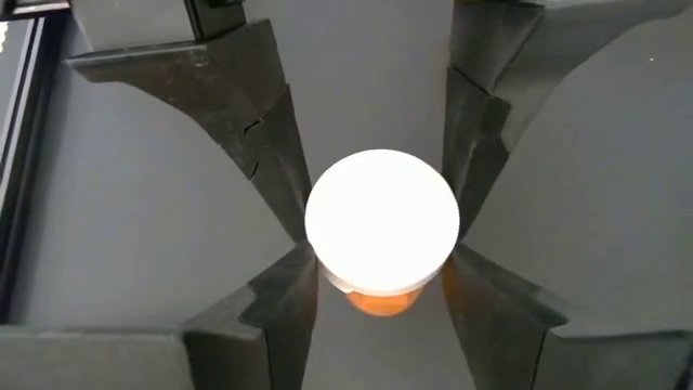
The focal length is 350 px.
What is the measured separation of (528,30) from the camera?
0.220ft

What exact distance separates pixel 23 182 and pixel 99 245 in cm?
10.0

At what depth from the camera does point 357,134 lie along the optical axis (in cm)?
23.8

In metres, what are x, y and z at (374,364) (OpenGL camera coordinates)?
(0.014, -0.094, -0.198)

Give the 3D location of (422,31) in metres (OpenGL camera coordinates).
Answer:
(0.052, 0.118, -0.247)

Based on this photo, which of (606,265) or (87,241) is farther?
(87,241)

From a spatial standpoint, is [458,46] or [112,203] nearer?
[458,46]

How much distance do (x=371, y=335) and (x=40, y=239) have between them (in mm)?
279

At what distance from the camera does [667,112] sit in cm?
19.6

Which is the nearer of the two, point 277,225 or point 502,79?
point 502,79

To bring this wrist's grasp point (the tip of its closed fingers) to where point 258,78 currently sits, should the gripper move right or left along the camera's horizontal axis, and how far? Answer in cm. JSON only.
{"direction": "left", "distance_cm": 3.1}

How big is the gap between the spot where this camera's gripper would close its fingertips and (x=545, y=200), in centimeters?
13.7

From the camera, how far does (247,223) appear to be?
0.24m

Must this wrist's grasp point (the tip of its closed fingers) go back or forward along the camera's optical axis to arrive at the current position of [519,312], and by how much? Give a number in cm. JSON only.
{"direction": "back", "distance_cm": 4.5}

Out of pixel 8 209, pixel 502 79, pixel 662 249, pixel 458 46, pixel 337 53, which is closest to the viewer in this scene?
pixel 502 79

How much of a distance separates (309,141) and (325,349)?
136 mm

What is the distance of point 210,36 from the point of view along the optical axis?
66 mm

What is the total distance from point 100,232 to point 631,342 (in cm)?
32.2

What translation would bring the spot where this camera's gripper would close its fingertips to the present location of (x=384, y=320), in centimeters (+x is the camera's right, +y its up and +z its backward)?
(1.0, -5.1, -9.3)

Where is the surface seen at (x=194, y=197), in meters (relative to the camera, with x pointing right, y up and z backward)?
(-0.114, 0.001, -0.257)

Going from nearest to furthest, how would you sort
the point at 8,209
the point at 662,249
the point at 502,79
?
1. the point at 502,79
2. the point at 662,249
3. the point at 8,209

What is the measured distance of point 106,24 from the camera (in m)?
0.06

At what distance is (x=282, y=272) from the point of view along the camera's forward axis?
0.268 ft

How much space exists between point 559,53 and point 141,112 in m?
0.31

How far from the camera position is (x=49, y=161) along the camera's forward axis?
30.2cm

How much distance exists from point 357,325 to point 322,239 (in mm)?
129

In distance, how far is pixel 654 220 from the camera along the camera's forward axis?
0.18 meters
